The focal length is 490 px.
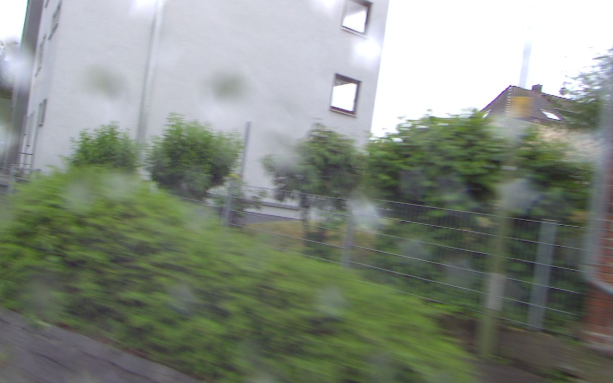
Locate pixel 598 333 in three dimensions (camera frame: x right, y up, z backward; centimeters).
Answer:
(261, -123, -480)

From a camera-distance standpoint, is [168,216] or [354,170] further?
[354,170]

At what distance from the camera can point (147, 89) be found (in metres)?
13.4

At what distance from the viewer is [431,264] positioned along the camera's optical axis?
238 inches

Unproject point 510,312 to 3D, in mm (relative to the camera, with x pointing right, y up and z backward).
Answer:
(2087, -1209, -5405)

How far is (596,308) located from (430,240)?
5.95 feet

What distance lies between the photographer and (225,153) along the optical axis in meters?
9.32

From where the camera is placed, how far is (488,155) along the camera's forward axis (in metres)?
5.94

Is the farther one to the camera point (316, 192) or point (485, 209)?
point (316, 192)

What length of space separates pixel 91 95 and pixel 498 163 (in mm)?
10540

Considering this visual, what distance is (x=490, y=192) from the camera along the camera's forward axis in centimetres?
595

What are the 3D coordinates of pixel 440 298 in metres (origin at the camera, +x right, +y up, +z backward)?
(1.49, -1.16, -5.78)

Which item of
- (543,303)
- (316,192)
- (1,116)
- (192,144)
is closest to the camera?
(543,303)

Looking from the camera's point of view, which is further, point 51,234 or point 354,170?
point 354,170

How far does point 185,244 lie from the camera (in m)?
3.37

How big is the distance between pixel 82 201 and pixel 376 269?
14.1ft

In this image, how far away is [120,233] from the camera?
3.39 m

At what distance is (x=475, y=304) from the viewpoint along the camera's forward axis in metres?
5.43

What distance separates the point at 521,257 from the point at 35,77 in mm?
19317

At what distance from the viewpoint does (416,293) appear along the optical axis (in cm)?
589

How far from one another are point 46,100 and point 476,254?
12601mm

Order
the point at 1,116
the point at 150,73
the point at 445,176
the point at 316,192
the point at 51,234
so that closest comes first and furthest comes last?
the point at 51,234 < the point at 445,176 < the point at 316,192 < the point at 150,73 < the point at 1,116

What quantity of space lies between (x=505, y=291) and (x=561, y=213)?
1174 millimetres
